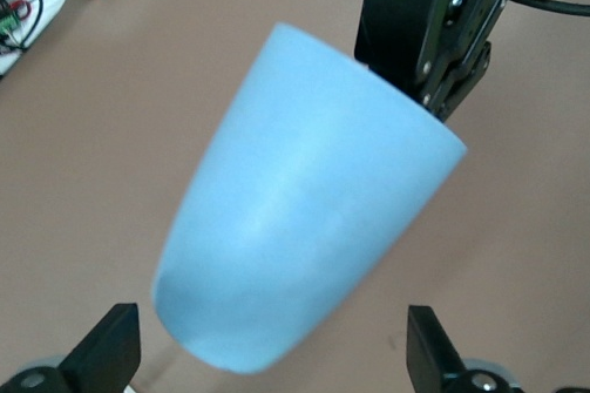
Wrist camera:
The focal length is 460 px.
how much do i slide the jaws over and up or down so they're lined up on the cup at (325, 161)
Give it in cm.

1.9 cm right; 6.1 cm up

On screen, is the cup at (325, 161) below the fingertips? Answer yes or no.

no

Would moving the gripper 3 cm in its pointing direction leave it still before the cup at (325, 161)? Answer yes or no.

no

